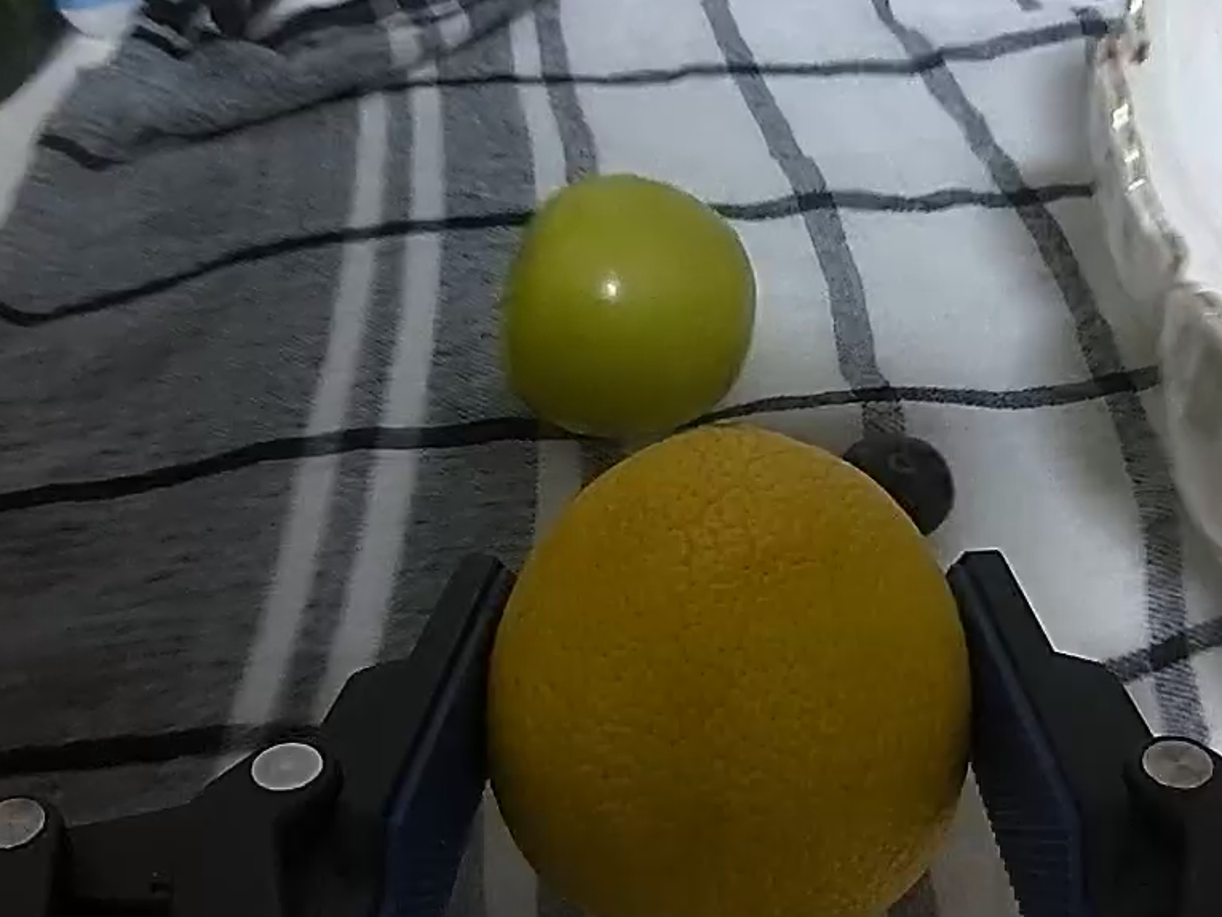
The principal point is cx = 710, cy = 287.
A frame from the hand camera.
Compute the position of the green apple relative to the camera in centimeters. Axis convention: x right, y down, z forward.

(-1.6, -0.2, 16.3)

